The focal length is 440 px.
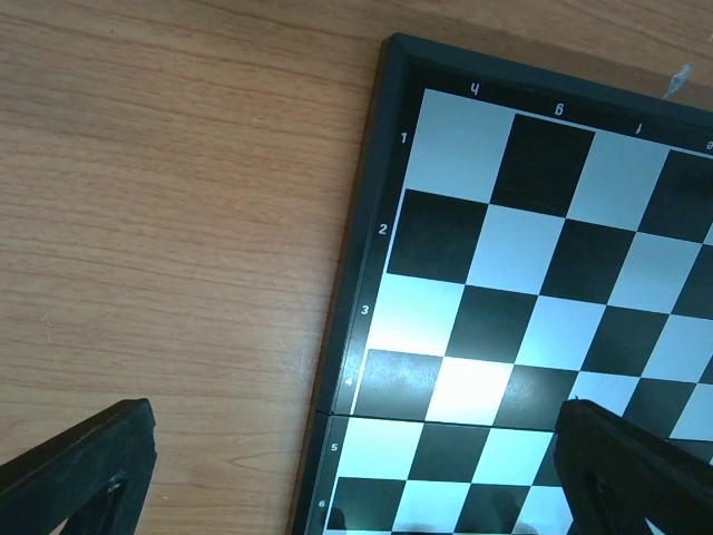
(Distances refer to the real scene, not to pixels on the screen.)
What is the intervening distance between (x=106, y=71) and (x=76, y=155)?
3.0cm

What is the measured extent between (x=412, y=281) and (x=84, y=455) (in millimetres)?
117

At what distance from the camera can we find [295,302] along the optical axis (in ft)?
0.582

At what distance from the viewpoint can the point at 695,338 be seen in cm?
19.0

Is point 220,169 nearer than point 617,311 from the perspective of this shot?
Yes

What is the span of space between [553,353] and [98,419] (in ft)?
0.548

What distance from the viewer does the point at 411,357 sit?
0.572ft

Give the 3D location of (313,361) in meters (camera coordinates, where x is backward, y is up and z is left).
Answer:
(-0.188, -0.039, 0.017)

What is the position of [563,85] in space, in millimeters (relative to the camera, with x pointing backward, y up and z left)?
(-146, 62, -71)

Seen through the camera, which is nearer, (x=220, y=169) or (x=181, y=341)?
(x=220, y=169)

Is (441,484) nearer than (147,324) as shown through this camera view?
No

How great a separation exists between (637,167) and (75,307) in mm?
218

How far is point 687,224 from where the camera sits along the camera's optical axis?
17.0 cm

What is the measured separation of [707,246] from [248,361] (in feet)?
0.636

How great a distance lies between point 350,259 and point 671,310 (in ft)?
0.459

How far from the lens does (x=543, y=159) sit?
0.154 m

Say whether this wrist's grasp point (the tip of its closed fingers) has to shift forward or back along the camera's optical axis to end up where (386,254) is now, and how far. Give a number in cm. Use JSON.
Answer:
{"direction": "forward", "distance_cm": 6.3}

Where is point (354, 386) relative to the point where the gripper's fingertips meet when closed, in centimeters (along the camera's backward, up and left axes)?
(-8.0, -1.3, 0.0)

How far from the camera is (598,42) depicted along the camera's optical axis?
0.158 meters

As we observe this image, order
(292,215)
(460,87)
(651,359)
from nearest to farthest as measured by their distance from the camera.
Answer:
1. (460,87)
2. (292,215)
3. (651,359)

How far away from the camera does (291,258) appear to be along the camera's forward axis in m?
0.171

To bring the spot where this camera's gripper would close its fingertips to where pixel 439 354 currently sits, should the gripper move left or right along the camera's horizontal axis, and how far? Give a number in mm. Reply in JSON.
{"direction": "right", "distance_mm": 34}

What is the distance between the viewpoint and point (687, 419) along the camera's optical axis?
0.678 ft

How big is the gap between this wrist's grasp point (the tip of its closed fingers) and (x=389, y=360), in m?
0.080

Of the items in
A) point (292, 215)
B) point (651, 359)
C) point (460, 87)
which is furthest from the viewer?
point (651, 359)

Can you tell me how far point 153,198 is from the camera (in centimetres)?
15.6

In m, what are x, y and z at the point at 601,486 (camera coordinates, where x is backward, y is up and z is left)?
(-0.080, -0.040, -0.046)
